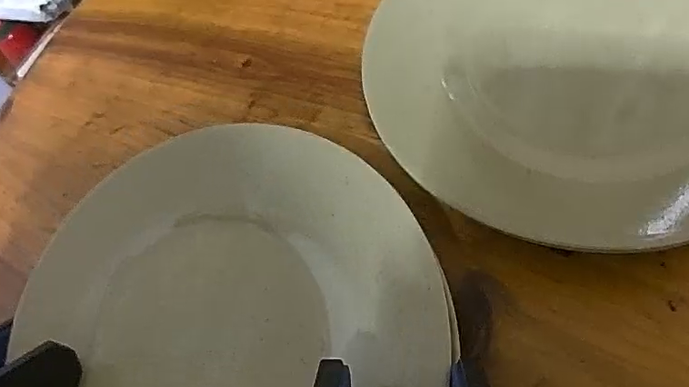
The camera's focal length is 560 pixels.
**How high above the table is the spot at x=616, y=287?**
0.0 cm

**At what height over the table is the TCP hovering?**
2.0 cm

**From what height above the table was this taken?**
14.7 cm

